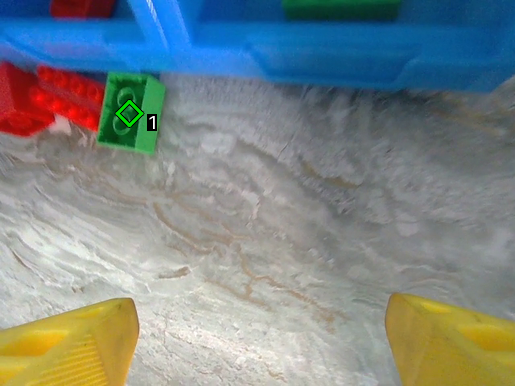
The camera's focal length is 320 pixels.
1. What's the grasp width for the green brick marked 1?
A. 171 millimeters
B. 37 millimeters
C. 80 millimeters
B. 37 millimeters
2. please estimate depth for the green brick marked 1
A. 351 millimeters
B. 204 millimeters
B. 204 millimeters
